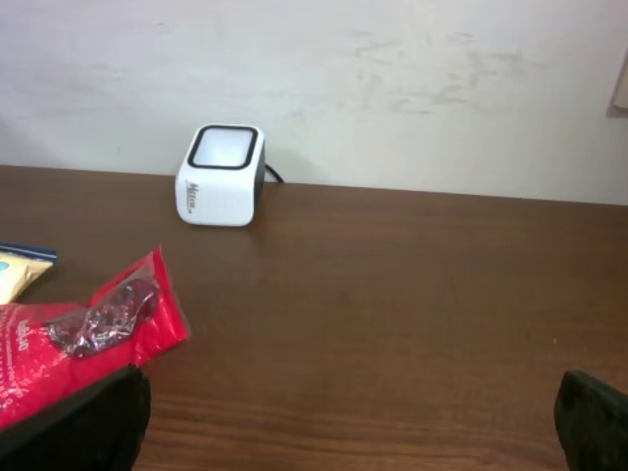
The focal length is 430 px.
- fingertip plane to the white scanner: 38.4 cm
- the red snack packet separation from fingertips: 27.7 cm
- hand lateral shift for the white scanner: left 15.0 cm
